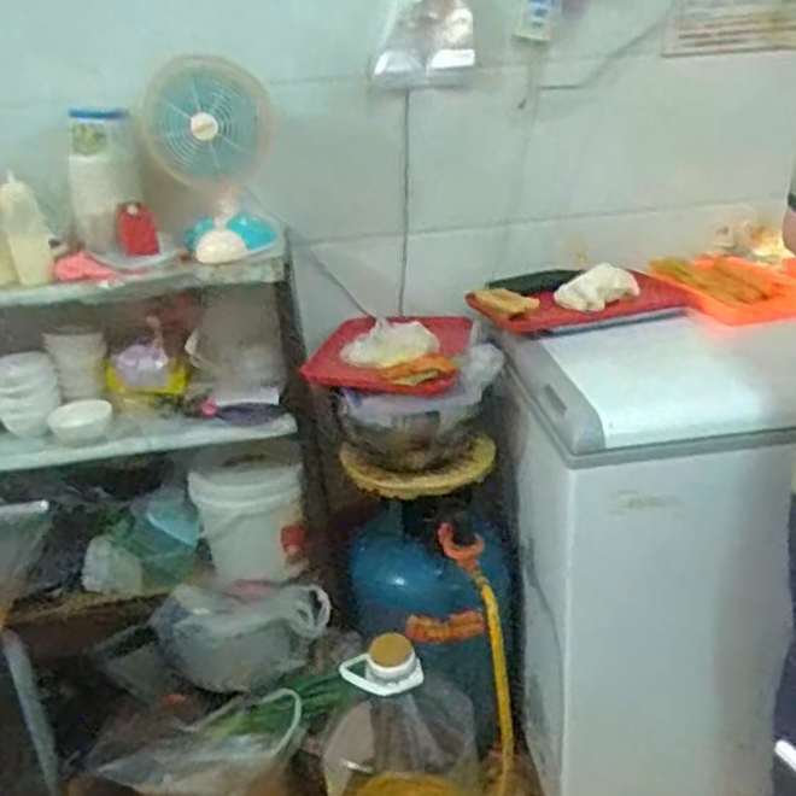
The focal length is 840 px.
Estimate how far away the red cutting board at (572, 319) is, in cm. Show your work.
Endpoints: (485, 318), (682, 291)
Actual span ≈ 36.8 cm
Apparent span = √((682 − 485)² + (318 − 291)²) = 199 px
Depth = focal length × actual span ÷ apparent span = 840 × 36.8 ÷ 199 = 155.3 cm
